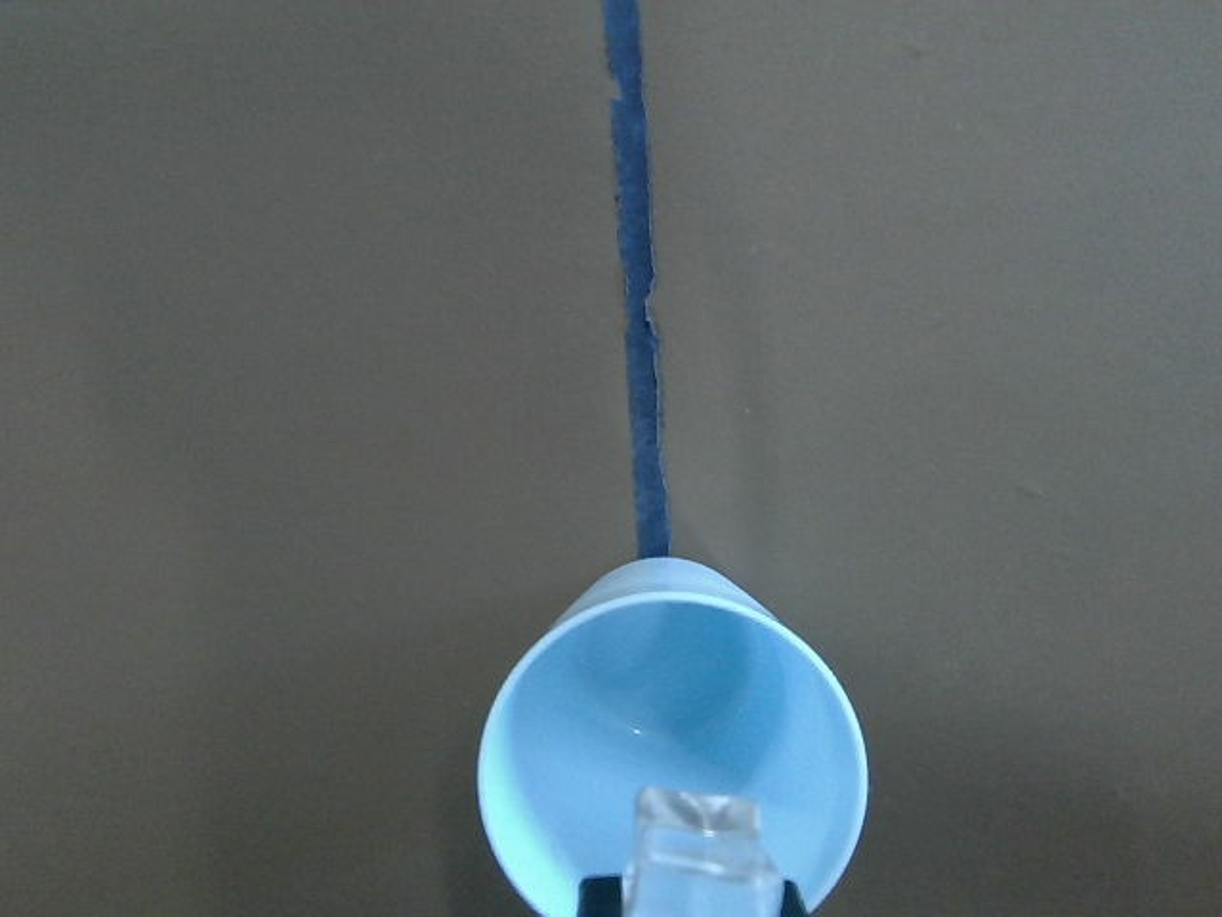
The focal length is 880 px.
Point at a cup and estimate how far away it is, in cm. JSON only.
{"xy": [669, 682], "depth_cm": 25.2}
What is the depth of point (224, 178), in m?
0.248
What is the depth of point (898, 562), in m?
0.252
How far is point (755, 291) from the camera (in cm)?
24.6
